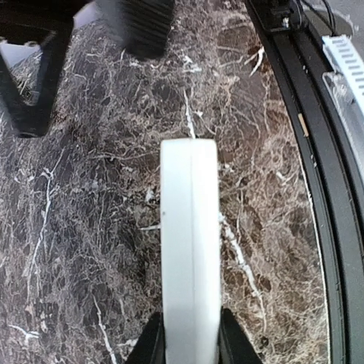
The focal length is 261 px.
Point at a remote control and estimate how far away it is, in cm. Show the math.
Pixel: (190, 243)
Edge pixels: (161, 251), (219, 250)
Span in the image = sqrt((219 - 161)^2 + (251 - 250)^2) = 58 px
Actual span ≈ 1.8 cm
Distance = focal length * actual span / span in the image = 261 * 1.8 / 58 = 8.1 cm
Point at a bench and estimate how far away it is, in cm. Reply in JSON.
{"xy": [63, 227], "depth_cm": 31.0}
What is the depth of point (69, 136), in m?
0.365
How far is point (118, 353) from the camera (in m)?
0.233
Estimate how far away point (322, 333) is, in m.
0.187
